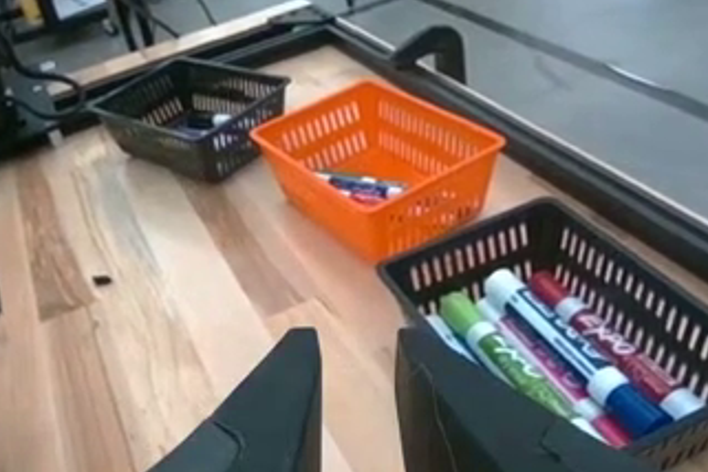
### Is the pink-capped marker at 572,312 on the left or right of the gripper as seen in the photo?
right

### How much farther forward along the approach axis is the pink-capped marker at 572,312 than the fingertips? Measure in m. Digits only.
0.237

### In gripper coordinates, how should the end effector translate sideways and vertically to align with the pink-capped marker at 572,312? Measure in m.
right 0.138, down 0.115

